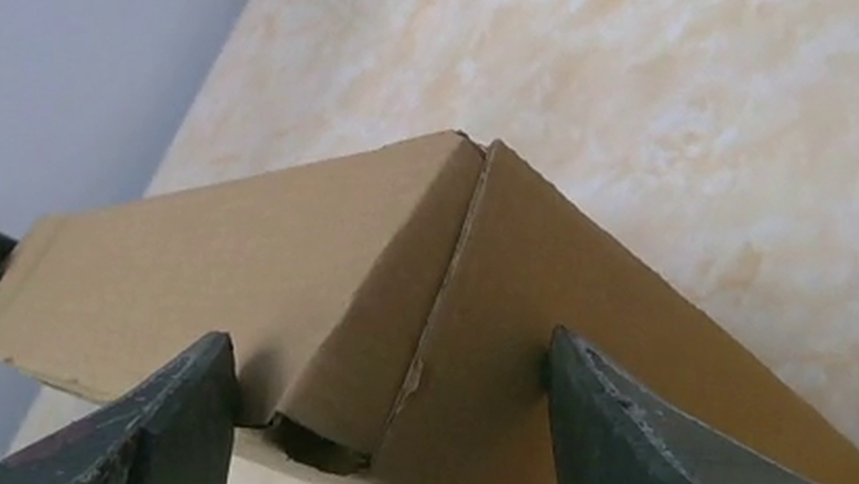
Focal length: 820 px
depth at the box near column 440, row 276	14.0 centimeters
lateral gap to the box near column 440, row 276	Right by 0.7 centimeters
